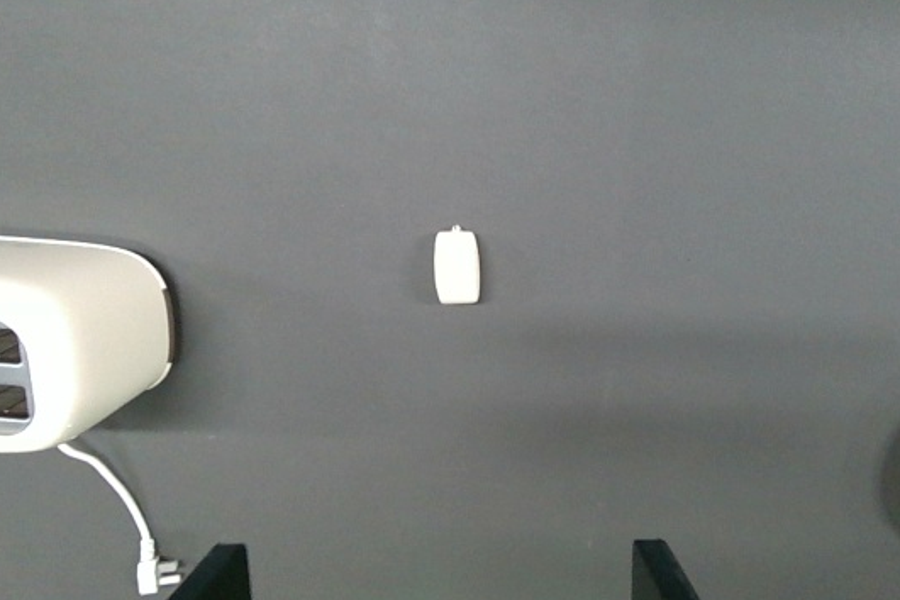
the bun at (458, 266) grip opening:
4.1 cm
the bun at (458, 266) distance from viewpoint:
56.5 cm
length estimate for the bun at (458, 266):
6.9 cm
